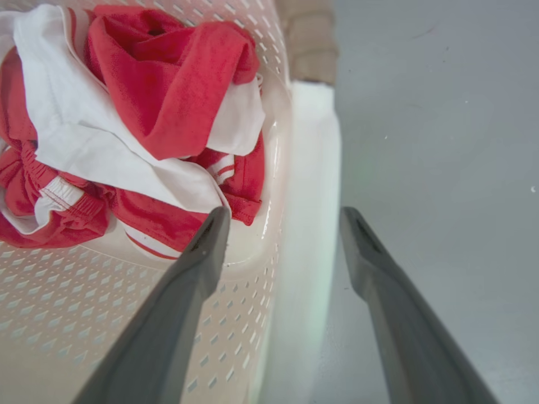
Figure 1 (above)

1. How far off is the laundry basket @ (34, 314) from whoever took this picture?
20.2 cm
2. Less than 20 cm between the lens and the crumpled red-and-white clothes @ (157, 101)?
Yes
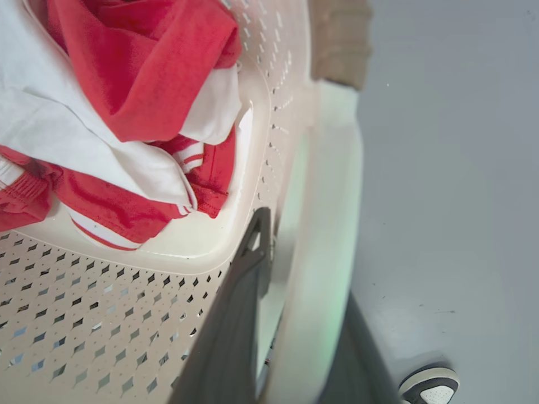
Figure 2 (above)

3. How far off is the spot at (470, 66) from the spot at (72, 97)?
50.9 cm
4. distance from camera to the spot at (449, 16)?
38.3 cm
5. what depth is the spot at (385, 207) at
40.9 cm
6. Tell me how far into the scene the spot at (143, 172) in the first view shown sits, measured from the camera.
18.8 cm
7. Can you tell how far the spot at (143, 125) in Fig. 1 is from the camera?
14.7 cm
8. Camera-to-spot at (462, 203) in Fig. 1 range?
20.5 cm
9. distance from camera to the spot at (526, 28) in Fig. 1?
16.9 cm
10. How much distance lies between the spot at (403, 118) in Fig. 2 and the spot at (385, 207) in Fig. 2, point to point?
14.6 cm
